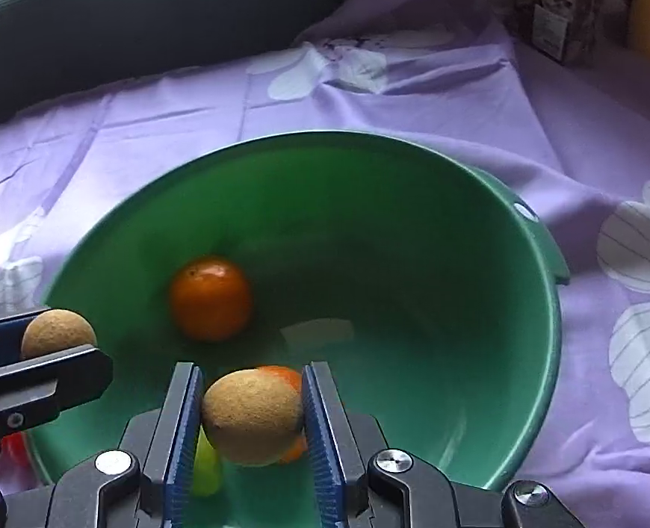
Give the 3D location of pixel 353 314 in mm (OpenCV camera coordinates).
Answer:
(15, 26, 240)

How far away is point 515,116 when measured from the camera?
1.077ft

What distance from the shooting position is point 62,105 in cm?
50.3

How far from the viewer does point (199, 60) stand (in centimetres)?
52.2

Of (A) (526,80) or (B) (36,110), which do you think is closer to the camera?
(A) (526,80)

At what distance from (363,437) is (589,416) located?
0.524ft

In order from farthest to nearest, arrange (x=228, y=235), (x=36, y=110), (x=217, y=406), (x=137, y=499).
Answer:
(x=36, y=110)
(x=228, y=235)
(x=217, y=406)
(x=137, y=499)

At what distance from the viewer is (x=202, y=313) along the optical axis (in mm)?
221

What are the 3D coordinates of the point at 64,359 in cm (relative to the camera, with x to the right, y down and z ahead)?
(-7.3, 2.8, 11.3)

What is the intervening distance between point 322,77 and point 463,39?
0.18 m

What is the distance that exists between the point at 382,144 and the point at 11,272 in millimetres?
253

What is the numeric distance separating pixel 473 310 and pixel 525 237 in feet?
0.17

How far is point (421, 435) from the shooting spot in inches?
7.45

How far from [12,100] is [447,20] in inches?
23.84

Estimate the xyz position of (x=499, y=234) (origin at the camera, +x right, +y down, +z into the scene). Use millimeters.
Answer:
(72, -12, 181)

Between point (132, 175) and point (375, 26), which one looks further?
point (375, 26)

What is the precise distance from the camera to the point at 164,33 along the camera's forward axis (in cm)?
50.3

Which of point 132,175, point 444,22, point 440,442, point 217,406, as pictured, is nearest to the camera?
point 217,406

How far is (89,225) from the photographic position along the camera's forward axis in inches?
11.88

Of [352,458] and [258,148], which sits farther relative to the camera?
[258,148]

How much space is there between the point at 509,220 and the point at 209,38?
47.6 cm

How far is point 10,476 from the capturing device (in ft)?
0.62

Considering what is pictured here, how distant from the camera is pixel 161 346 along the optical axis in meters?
0.23
